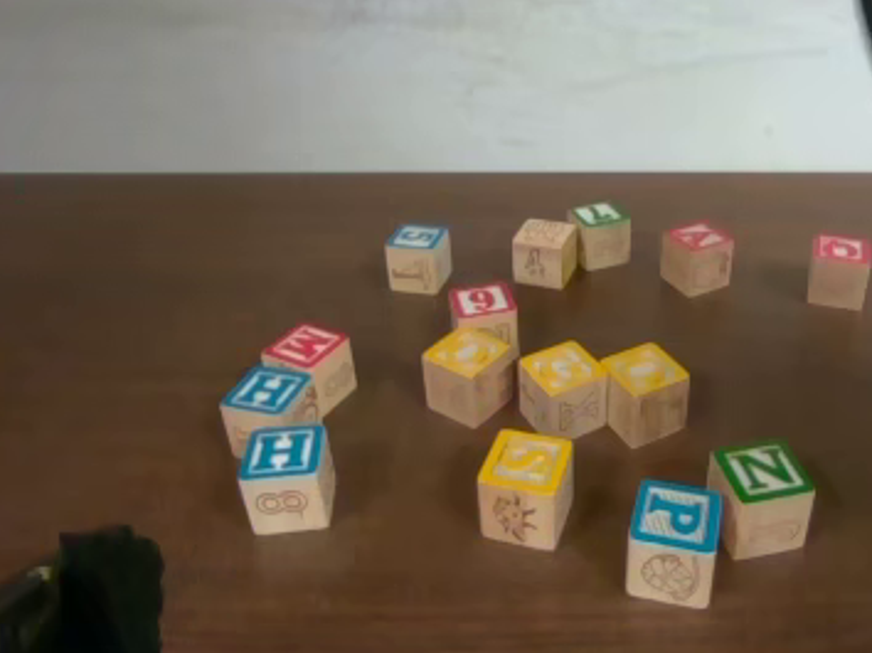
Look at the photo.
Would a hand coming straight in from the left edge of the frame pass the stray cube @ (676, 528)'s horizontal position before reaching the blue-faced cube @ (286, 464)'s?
no
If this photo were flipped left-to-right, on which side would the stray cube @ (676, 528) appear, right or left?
left
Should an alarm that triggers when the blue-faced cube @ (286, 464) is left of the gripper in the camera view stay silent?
no
